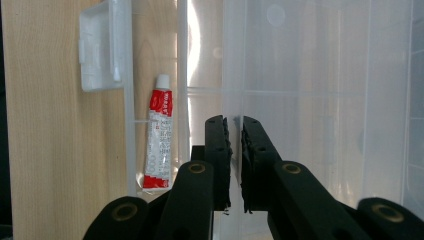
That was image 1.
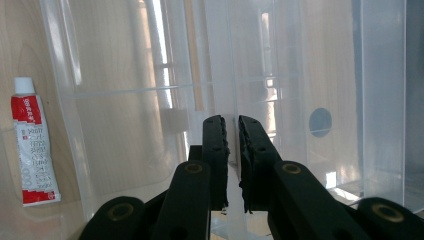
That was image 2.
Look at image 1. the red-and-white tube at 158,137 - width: 23 millimetres
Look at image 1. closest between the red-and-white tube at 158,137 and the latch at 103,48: the latch
